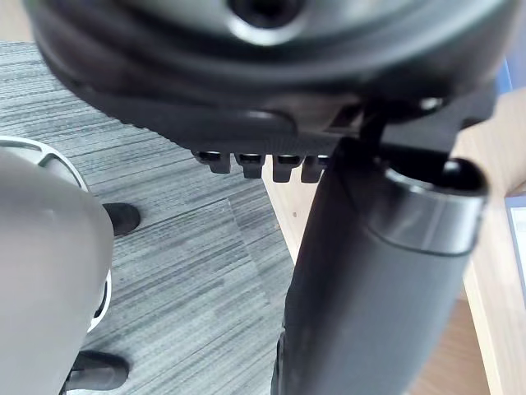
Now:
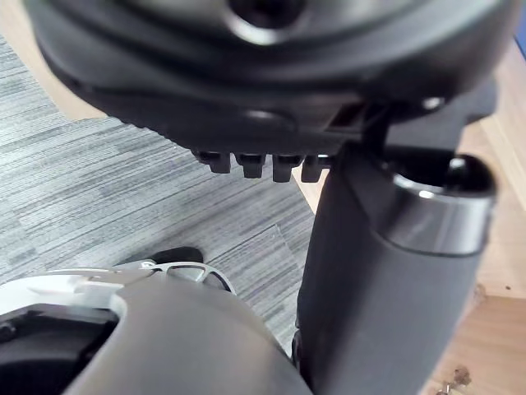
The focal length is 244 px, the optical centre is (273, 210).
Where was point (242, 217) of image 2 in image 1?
[191, 185]
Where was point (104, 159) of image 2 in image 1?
[35, 93]
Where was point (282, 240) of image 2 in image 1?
[231, 215]
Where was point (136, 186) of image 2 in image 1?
[70, 130]
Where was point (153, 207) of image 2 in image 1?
[87, 157]
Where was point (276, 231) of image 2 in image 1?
[226, 205]
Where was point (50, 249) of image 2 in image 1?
out of view
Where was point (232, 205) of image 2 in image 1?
[181, 170]
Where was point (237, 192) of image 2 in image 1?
[189, 157]
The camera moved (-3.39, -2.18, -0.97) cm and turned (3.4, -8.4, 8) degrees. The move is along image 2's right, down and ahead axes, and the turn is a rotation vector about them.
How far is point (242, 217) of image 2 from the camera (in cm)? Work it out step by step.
Same point in image 1: (191, 185)
Lens distortion: small
Corrected for the turn = (191, 185) rotated by (-3.4, 8.4, -8) degrees = (228, 209)
Disparity in x = 228 - 242 = -14 px
Pixels from centre = 228 - 273 = -45 px
Depth = (focal length * move right - pixels from centre * move ahead) / disparity = (244 * (-3.39) - (-45) * (-0.97)) / (-14) = (-827.16 - 43.65) / (-14) = -870.81 / (-14) = 62.2 cm
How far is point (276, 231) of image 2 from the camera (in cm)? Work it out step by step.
Same point in image 1: (226, 205)
Lens distortion: small
Corrected for the turn = (226, 205) rotated by (-3.4, 8.4, -8) degrees = (263, 223)
Disparity in x = 263 - 276 = -13 px
Pixels from centre = 263 - 273 = -10 px
Depth = (focal length * move right - pixels from centre * move ahead) / disparity = (244 * (-3.39) - (-10) * (-0.97)) / (-13) = (-827.16 - 9.7) / (-13) = -836.86 / (-13) = 64.4 cm
